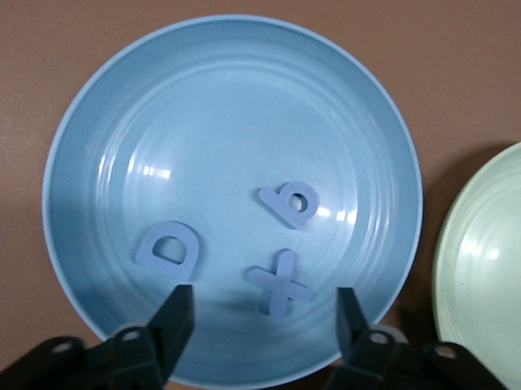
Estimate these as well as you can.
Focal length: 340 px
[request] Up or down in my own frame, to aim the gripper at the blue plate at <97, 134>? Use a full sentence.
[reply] To aim directly at the blue plate at <97, 134>, the end effector must shift, in its own frame, up.
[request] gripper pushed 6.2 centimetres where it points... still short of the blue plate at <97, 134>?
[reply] no
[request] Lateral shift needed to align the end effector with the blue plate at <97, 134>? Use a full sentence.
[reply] The horizontal offset in the image from the tool tip to the blue plate at <97, 134> is 90 millimetres to the left.
